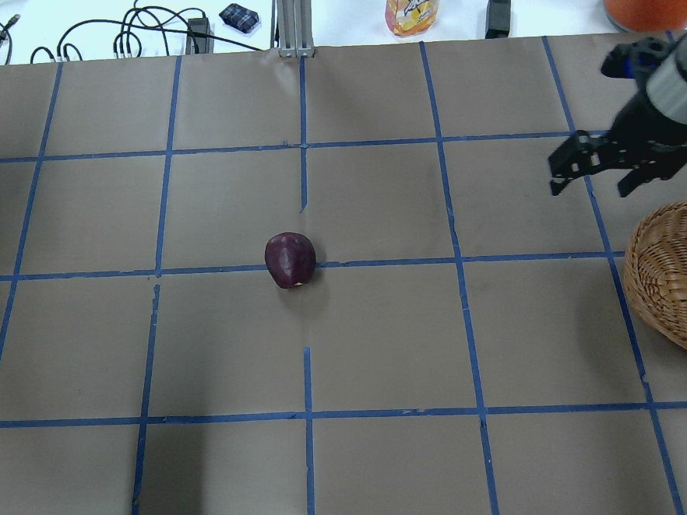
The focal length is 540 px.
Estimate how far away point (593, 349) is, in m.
0.80
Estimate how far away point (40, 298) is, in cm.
88.4
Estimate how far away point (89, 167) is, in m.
0.99
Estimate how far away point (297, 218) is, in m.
0.92
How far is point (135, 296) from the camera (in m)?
0.88
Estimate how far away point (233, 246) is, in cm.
90.6
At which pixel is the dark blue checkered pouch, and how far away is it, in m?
(237, 16), 1.208 m
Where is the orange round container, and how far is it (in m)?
(628, 12), 1.113 m
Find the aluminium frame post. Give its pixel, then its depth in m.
(295, 37), 1.023 m
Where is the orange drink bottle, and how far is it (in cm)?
(404, 15), 114.1 cm
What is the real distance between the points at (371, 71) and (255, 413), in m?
0.68
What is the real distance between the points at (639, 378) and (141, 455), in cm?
72.4
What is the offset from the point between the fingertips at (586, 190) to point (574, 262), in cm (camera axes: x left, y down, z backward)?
-6.6, 9.0, -15.8
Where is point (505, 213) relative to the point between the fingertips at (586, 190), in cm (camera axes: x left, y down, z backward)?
2.8, 0.8, -20.1
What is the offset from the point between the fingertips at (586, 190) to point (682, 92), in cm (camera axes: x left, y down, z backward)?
1.8, -6.1, 19.9
